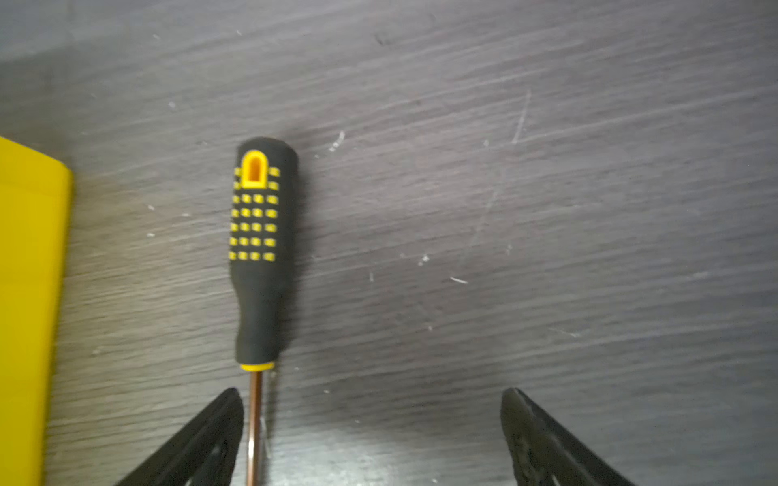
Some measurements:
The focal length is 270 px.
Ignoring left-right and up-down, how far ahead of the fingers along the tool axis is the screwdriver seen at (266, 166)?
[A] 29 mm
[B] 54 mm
[B] 54 mm
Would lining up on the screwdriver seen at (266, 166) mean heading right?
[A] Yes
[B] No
[B] No
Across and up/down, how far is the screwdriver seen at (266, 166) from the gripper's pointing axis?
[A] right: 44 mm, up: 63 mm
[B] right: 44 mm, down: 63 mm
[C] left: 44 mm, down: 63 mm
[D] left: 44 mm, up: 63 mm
[D] left: 44 mm, up: 63 mm
